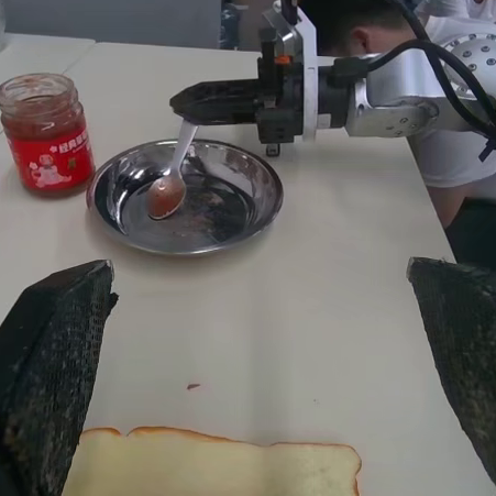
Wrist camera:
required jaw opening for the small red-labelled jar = 0.06 metres
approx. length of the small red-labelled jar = 0.09 metres
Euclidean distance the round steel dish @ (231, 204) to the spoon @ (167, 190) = 0.05 metres
